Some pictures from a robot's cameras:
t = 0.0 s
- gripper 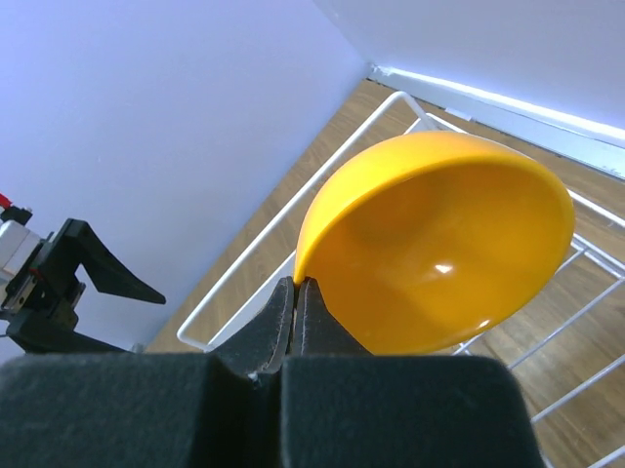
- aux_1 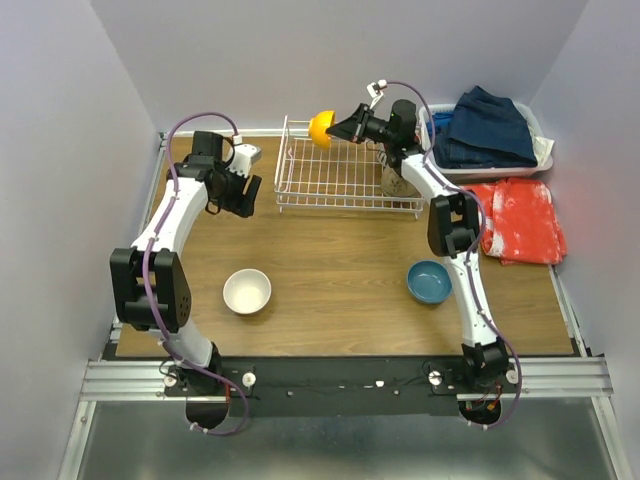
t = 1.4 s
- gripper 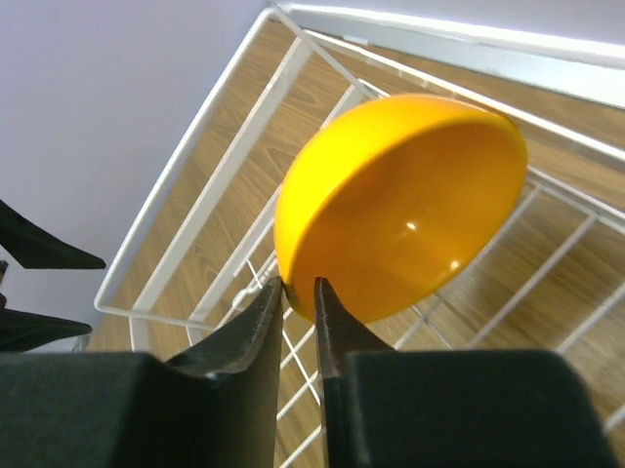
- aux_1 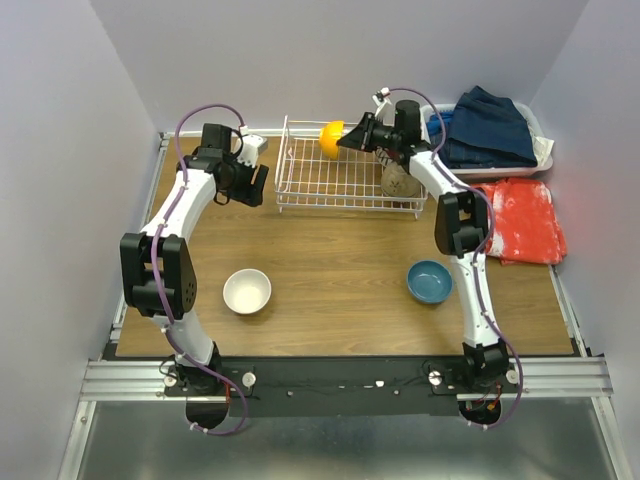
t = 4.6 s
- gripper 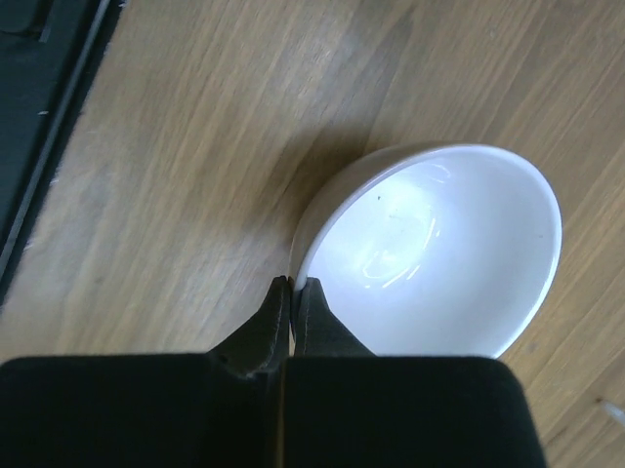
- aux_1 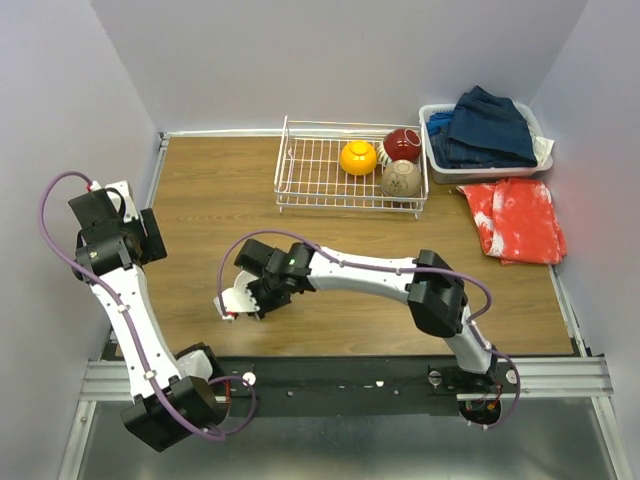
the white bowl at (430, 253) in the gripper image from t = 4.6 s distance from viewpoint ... 19.7 centimetres.
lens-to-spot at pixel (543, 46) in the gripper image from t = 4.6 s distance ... 19.2 centimetres.
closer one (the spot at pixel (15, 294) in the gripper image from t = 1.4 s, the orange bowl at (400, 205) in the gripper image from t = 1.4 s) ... The orange bowl at (400, 205) in the gripper image from t = 1.4 s.
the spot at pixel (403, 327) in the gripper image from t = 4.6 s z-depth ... 19.2 centimetres.
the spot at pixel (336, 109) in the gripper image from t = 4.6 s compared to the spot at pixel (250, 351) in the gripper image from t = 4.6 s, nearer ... The spot at pixel (250, 351) in the gripper image from t = 4.6 s.
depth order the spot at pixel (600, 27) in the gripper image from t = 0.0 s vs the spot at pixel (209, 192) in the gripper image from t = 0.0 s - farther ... The spot at pixel (209, 192) in the gripper image from t = 0.0 s.
